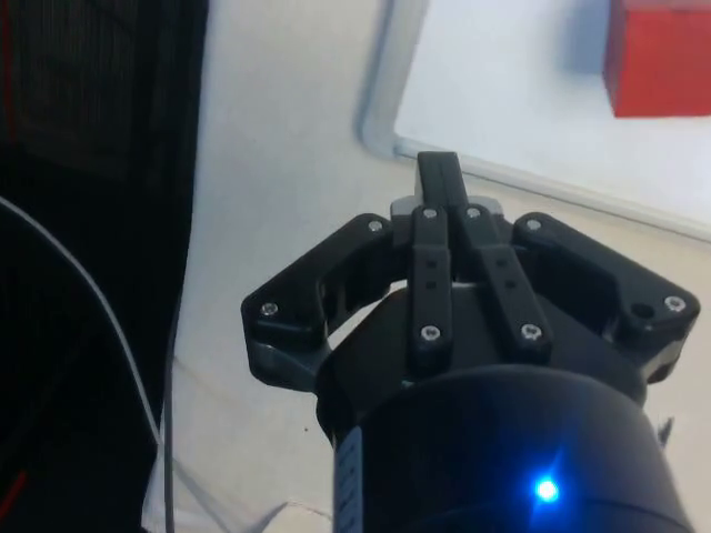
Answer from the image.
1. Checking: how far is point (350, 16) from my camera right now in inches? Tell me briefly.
Roughly 13.9 inches.
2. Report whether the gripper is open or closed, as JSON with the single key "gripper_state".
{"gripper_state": "closed"}
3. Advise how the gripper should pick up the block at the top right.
Move over the block, open the fingers, line them up with two opposite sides, then lower and close them gently.
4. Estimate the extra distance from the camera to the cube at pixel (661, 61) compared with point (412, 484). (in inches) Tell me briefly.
Close to 7.1 inches.
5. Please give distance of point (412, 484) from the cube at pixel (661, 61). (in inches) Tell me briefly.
roughly 9.9 inches
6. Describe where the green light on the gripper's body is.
The light on the gripper's body is blue, not green, and it's near the bottom of the photo, right of centre.
